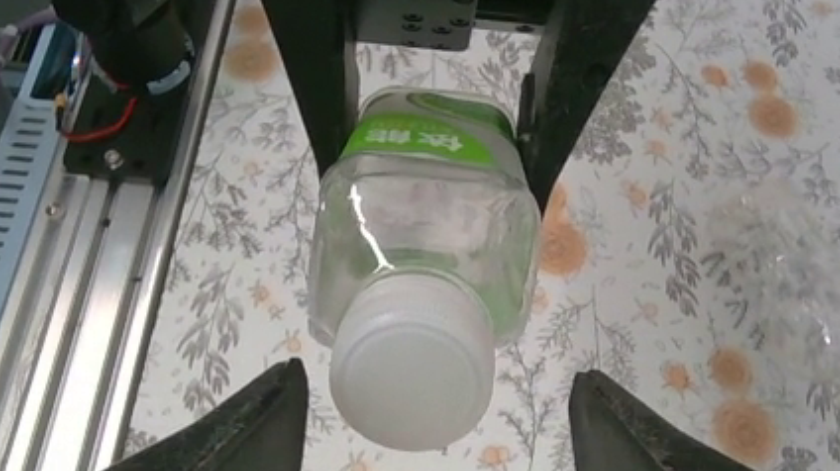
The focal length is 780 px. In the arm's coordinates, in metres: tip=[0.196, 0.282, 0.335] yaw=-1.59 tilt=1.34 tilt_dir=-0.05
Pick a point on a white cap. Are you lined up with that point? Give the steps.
White cap: pixel (413, 367)
Spot straight below the gripper: (435, 389)
Gap right in the picture ≈ -0.004 m
Gap up in the picture ≈ 0.004 m
Picture right, in the arm's axes = (cos(yaw), sin(yaw)) = (cos(-1.59), sin(-1.59)) = (-0.019, -1.000)
Picture up, in the arm's axes = (-sin(yaw), cos(yaw)) = (1.000, -0.019)
Move = gap right * picture right + gap up * picture up = -0.004 * (-0.019, -1.000) + 0.004 * (1.000, -0.019) = (0.004, 0.004) m
Goal = tip + move = (0.196, 0.282) + (0.004, 0.004) = (0.200, 0.286) m
Distance to move = sqrt(0.004^2 + 0.004^2) = 0.006 m
Lined up (within 0.02 m)? 0.006 < 0.02, so yes
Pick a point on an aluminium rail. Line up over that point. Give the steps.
Aluminium rail: pixel (24, 309)
Spot straight below the gripper: (435, 389)
Gap right in the picture ≈ -0.227 m
Gap up in the picture ≈ 0.155 m
Picture right, in the arm's axes = (cos(yaw), sin(yaw)) = (cos(-1.59), sin(-1.59)) = (-0.019, -1.000)
Picture up, in the arm's axes = (-sin(yaw), cos(yaw)) = (1.000, -0.019)
Move = gap right * picture right + gap up * picture up = -0.227 * (-0.019, -1.000) + 0.155 * (1.000, -0.019) = (0.159, 0.224) m
Goal = tip + move = (0.196, 0.282) + (0.159, 0.224) = (0.355, 0.506) m
Distance to move = sqrt(0.159^2 + 0.224^2) = 0.275 m
Already lined up (within 0.02 m)? 0.275 >= 0.02, so no
